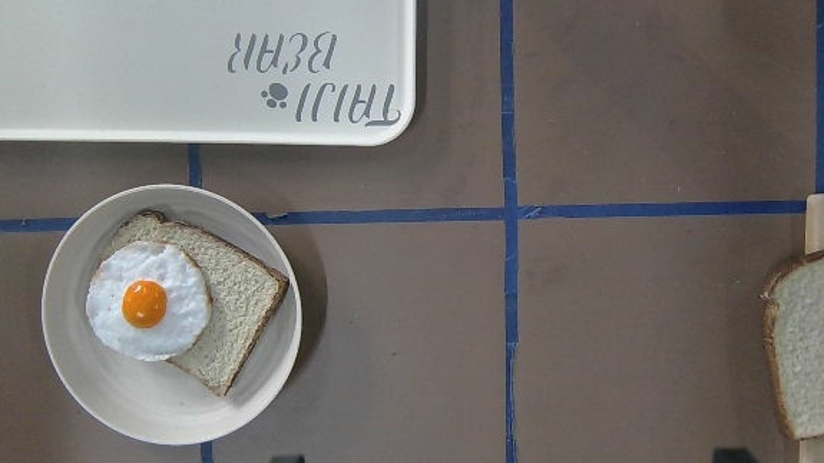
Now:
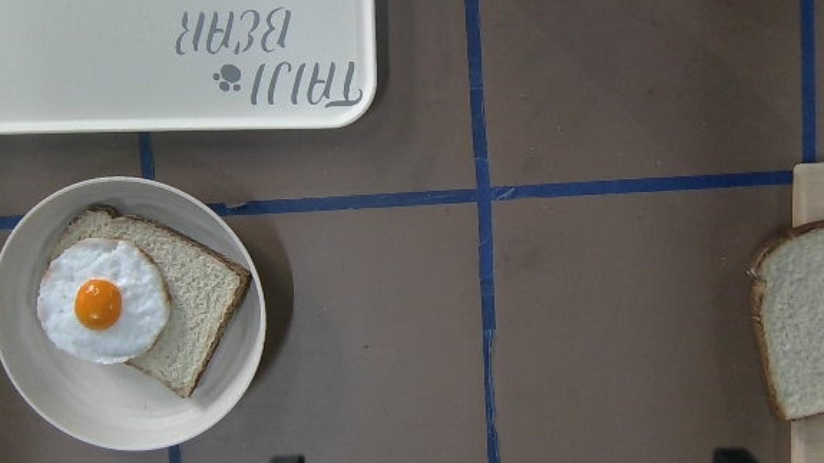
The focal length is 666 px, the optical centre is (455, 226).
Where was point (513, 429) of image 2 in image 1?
[532, 439]
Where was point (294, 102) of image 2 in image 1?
[336, 120]
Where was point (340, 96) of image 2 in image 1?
[379, 116]
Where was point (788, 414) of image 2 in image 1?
[797, 434]
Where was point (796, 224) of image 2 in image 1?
[808, 251]
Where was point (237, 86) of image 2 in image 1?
[283, 104]
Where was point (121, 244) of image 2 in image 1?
[168, 248]
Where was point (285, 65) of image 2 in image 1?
[330, 85]
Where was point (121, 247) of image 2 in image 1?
[168, 250]
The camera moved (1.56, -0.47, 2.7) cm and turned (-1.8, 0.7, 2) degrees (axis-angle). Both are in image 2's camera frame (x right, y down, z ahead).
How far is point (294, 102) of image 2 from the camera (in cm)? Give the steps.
Match in image 1: (336, 120)
Lens distortion: small
Corrected for the turn = (336, 120) rotated by (1.8, -0.7, -2) degrees = (323, 103)
Parallax in x = 323 - 294 = 29 px
Pixels from centre = 323 - 455 = -132 px
Depth = (focal length * move right - pixels from centre * move ahead) / parallax = (666 * 1.56 - (-132) * 2.7) / 29 = (1038.96 - (-356.4)) / 29 = 1395.36 / 29 = 48.1 cm
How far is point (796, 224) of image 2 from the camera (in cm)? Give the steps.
Match in image 1: (808, 251)
Lens distortion: small
Corrected for the turn = (808, 251) rotated by (1.8, -0.7, -2) degrees = (798, 218)
Parallax in y = 218 - 224 = -6 px, too small to triangulate
Depth ~ 48.4 cm
